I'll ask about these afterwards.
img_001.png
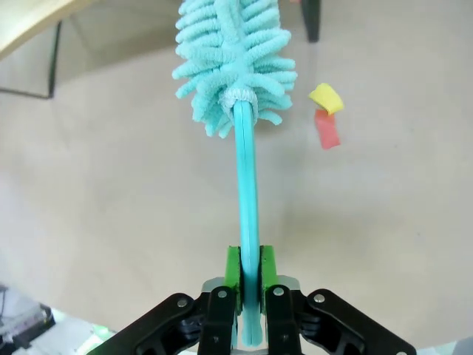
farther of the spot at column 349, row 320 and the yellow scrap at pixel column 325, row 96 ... yellow scrap at pixel column 325, row 96
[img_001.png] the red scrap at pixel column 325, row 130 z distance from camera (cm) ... 26.7
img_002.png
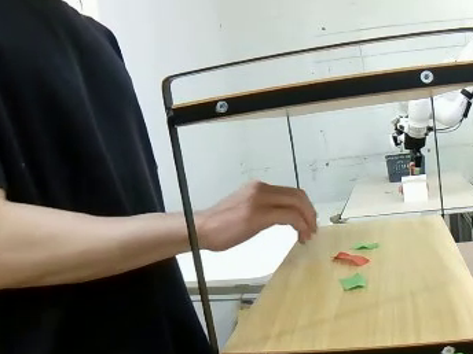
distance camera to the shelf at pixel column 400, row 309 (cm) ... 35.7
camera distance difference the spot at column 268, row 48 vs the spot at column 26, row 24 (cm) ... 294.7
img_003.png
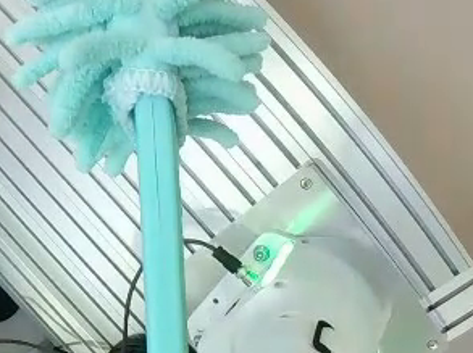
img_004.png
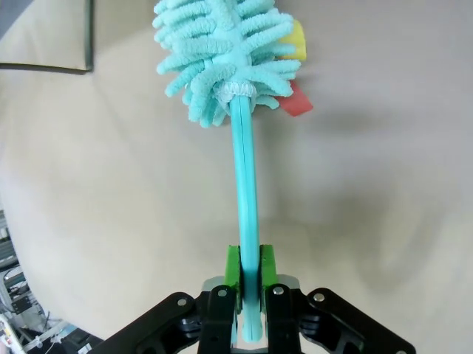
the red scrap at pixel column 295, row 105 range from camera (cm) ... 18.4
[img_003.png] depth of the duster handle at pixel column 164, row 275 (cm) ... 13.1
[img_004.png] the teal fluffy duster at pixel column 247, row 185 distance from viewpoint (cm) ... 12.5
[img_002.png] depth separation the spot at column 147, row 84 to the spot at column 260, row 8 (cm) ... 108.5
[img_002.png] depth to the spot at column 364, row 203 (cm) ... 206.6
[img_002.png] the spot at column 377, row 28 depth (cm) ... 321.9
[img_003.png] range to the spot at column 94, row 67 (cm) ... 14.4
